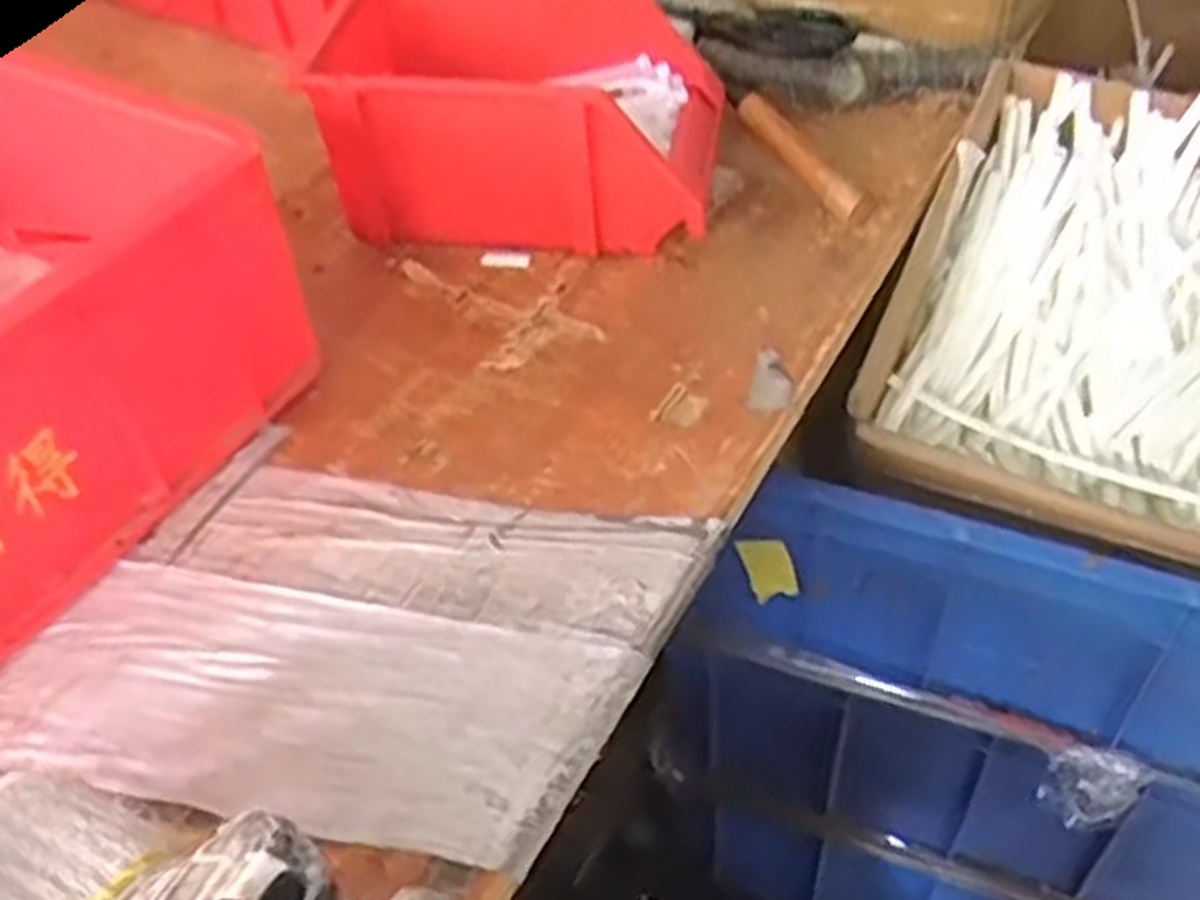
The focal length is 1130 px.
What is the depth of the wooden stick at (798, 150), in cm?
77.4
